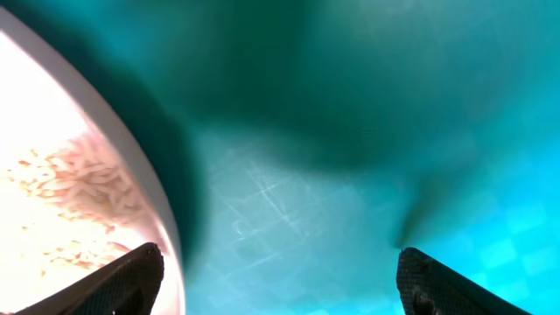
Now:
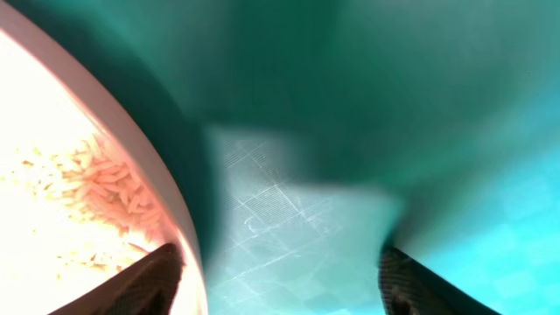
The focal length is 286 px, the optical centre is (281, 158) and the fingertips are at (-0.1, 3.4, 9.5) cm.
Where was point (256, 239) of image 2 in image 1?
[243, 241]
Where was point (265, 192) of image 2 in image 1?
[252, 197]
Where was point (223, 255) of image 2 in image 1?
[209, 255]
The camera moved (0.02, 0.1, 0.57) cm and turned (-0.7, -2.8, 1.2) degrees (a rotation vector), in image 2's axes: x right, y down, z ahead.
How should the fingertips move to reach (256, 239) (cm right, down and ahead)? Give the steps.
Match in image 1: (243, 241)
Lens distortion: small
Without the rotation = (243, 241) rotated by (0.7, 2.8, -1.2) degrees = (259, 237)
Disparity in x = 259 - 256 = 3 px, too small to triangulate
Depth by eye ≈ 10.0 cm
Right of the camera = (x - centre x) * depth / focal length = (256 - 281) * 10.0 / 286 = -0.9 cm
Down from the camera = (y - centre y) * depth / focal length = (239 - 158) * 10.0 / 286 = 2.8 cm
From the fingertips = (right, down, depth) - fingertips = (-0.9, 2.8, 10.0) - (-0.1, 3.4, 9.5) = (-0.8, -0.6, 0.5) cm
If I closed now, would that point be between the fingertips? maybe
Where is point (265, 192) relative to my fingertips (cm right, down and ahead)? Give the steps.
Match in image 1: (252, 197)
Lens distortion: small
Without the rotation = (252, 197) rotated by (0.7, 2.8, -1.2) degrees = (267, 194)
Disparity in x = 267 - 265 = 2 px, too small to triangulate
Depth by eye ≈ 8.9 cm
Right of the camera = (x - centre x) * depth / focal length = (265 - 281) * 8.9 / 286 = -0.5 cm
Down from the camera = (y - centre y) * depth / focal length = (192 - 158) * 8.9 / 286 = 1.1 cm
From the fingertips = (right, down, depth) - fingertips = (-0.5, 1.1, 8.9) - (-0.1, 3.4, 9.5) = (-0.4, -2.3, -0.6) cm
If I closed now, would that point be between the fingertips? no
